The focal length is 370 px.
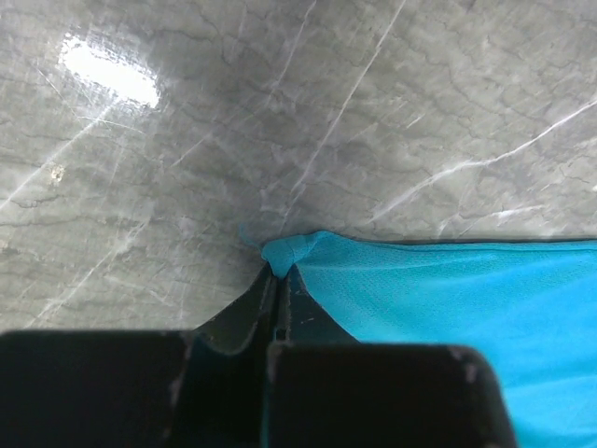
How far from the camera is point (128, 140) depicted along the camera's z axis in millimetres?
111

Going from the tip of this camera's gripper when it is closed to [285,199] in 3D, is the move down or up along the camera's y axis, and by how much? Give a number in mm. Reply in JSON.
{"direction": "up", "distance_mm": 28}

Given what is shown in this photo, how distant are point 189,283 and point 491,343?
7.07 inches

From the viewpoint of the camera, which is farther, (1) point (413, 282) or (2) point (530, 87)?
(1) point (413, 282)

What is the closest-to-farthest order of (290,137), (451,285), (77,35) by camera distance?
(77,35) → (290,137) → (451,285)

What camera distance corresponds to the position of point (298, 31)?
10.1 centimetres

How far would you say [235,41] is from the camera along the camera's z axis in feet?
0.329

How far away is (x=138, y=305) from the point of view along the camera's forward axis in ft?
0.497

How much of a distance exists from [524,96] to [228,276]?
128 mm

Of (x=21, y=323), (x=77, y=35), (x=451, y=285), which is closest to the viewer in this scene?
(x=77, y=35)

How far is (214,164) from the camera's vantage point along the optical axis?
0.121 m

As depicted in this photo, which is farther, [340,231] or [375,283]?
[375,283]

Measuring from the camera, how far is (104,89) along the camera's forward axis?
102 millimetres

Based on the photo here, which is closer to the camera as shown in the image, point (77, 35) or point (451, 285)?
point (77, 35)

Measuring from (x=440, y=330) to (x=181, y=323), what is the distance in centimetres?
13.5

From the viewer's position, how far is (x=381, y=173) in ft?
0.438

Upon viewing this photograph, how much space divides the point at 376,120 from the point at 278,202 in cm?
4.4

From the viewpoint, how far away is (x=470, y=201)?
0.488ft

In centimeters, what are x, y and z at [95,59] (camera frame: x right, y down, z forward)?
(-5.4, -4.5, 9.7)

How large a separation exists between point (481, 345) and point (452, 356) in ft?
0.707

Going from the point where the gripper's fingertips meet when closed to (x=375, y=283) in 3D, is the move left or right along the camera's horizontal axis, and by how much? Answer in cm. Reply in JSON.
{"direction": "right", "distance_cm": 4.2}

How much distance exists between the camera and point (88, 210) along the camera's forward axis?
0.122 meters

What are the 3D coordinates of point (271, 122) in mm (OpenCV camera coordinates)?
(-8, -33, 116)

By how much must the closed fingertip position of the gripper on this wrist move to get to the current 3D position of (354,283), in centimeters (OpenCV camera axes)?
(3.2, 0.8, 1.5)

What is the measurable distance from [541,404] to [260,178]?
12.03 inches

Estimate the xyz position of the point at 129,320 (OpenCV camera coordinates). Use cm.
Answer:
(-7.2, 4.0, 15.6)

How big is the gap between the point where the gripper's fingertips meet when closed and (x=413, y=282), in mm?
64
